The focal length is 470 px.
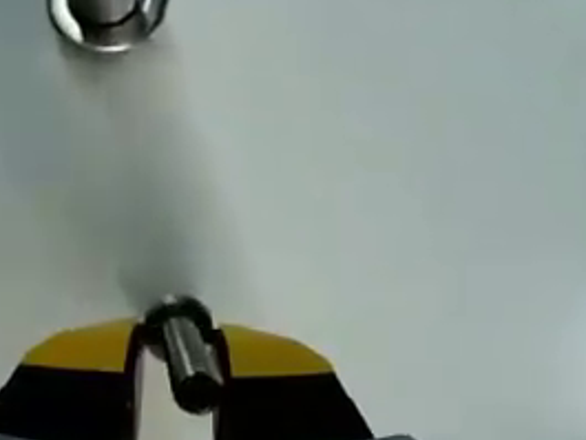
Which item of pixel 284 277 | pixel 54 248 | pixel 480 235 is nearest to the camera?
pixel 54 248

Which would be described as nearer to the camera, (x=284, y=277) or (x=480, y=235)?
(x=284, y=277)

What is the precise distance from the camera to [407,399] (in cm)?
16.2

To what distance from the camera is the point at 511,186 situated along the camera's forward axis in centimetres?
18.0

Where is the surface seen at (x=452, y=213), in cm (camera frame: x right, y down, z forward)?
(6.0, 0.0, 16.9)

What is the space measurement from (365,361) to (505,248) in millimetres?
72

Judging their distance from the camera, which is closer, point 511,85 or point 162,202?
point 162,202

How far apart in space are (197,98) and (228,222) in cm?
3.9

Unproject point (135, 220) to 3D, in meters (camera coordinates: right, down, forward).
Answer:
(-0.046, 0.001, 0.133)

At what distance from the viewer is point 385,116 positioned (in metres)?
0.160

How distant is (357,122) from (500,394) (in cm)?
13.1

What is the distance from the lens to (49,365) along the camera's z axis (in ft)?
0.258

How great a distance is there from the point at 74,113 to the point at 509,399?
20.6 centimetres

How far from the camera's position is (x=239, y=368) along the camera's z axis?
92 mm

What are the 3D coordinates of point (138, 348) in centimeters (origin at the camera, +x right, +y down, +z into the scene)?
(-3.2, 2.9, 9.5)

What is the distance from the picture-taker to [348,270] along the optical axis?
15.4 cm

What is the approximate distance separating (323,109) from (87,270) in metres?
0.091

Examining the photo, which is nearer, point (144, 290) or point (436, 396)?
point (144, 290)

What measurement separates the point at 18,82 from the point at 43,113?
13 mm

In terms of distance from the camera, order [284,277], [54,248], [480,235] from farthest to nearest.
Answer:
[480,235] > [284,277] > [54,248]

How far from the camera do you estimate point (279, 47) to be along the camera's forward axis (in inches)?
5.83

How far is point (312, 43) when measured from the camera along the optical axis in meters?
0.152

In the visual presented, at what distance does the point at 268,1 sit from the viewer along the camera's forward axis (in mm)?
148
